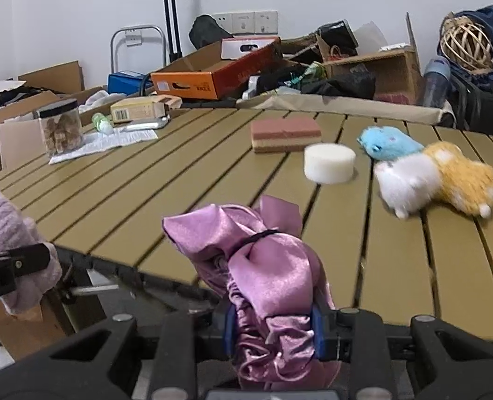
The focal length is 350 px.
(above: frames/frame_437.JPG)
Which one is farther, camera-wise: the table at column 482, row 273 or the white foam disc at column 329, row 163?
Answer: the white foam disc
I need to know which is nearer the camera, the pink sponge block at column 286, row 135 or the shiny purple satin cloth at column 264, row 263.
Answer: the shiny purple satin cloth
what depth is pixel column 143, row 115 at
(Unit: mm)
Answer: 733 millimetres
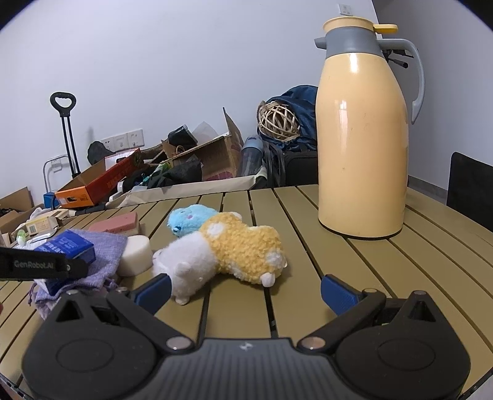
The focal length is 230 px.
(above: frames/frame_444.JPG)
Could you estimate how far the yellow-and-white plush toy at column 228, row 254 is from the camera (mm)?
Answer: 221 millimetres
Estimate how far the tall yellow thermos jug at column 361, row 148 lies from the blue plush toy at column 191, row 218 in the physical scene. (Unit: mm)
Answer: 258 millimetres
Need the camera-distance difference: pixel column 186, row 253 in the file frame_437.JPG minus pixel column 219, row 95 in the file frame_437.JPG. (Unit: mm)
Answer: -685 millimetres
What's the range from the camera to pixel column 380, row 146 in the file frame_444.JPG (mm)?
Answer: 240 millimetres
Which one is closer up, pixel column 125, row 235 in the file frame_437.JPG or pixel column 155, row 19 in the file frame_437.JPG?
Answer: pixel column 125, row 235 in the file frame_437.JPG
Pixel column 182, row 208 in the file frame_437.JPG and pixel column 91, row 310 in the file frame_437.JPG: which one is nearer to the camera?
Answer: pixel column 182, row 208 in the file frame_437.JPG
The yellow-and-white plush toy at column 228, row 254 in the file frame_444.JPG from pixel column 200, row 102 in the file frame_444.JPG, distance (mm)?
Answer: 1012 millimetres
